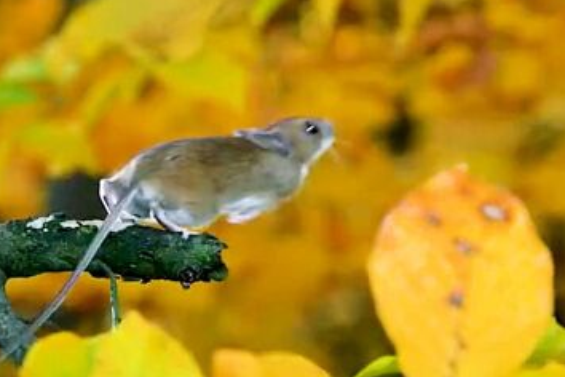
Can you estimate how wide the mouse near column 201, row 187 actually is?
Roughly 3.7 centimetres.
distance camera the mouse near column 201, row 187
Roughly 65.4 centimetres.
